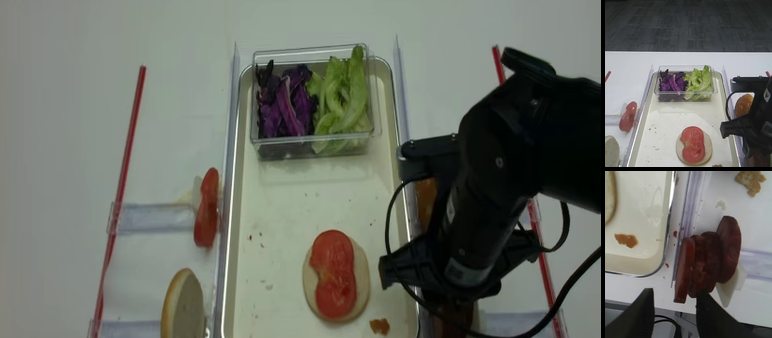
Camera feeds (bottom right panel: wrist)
What lateral and vertical jog brings the TCP onto the line toward the tray seen at 649,218 (metres)? Answer in a sentence.
Answer: The lateral and vertical move bringing the gripper in line with the tray seen at 649,218 is 0.027 meters left and 0.039 meters up.
Based on the wrist camera, what up or down move of the end effector aligns it with the outermost patty seen at 683,268 (metres)? Answer in a sentence.
Answer: Looking through the wrist camera, the vertical separation between the gripper's forward line and the outermost patty seen at 683,268 is 0.013 meters up.
How far left or right should I steer the arm to line up with the outermost patty seen at 683,268 (metres)? Answer in a sentence.
Answer: The lateral shift required before the jaws line up with the outermost patty seen at 683,268 is 0.006 meters right.
In gripper-forward terms, how far away is the tray seen at 649,218 from the tips (metres)? Answer in a sentence.
Answer: Only counting the approach direction, the tray seen at 649,218 is forward of the fingertip plane by 0.090 meters.
